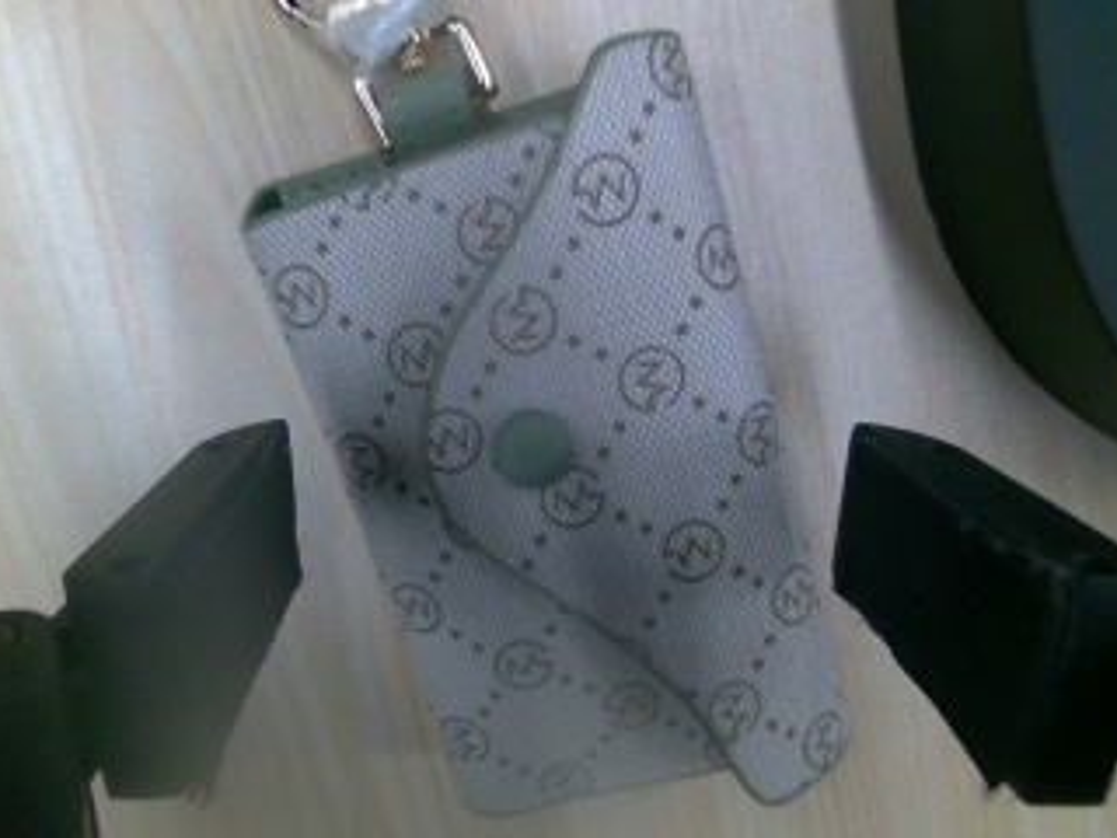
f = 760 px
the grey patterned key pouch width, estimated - 5.9 cm
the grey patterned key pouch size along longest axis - 9.9 cm
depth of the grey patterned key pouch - 9.3 cm
